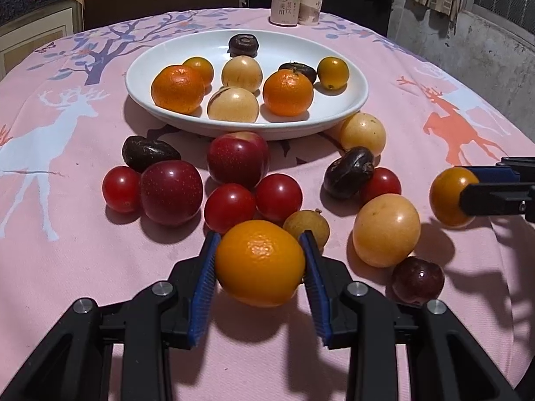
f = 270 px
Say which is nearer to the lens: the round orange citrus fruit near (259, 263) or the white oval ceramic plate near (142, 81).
That would be the round orange citrus fruit.
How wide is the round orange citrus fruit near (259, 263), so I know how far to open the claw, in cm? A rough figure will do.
Just about 3 centimeters.
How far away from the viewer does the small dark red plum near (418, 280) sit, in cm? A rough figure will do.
The camera is 11 centimeters from the small dark red plum near (418, 280).
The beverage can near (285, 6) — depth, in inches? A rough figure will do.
Looks like 20 inches.
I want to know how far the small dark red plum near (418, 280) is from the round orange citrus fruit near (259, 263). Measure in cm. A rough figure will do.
9 centimeters
